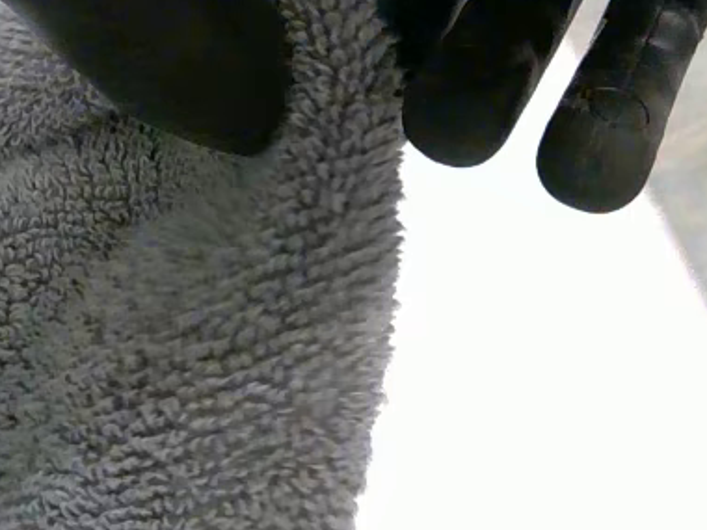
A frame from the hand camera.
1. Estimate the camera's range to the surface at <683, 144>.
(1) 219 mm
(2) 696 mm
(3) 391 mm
(2)
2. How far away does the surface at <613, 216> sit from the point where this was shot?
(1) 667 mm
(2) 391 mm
(1)
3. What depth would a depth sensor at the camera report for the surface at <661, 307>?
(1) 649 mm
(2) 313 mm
(1)
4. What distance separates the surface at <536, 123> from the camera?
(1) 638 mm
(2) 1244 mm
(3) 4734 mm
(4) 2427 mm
(1)
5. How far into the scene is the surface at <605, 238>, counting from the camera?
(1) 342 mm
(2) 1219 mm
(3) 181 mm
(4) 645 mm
(4)
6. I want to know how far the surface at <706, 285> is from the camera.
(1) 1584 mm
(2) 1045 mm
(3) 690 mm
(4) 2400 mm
(3)
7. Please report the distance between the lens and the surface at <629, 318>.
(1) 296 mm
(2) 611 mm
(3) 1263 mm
(2)
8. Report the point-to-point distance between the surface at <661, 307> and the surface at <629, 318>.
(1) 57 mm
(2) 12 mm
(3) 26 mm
(1)
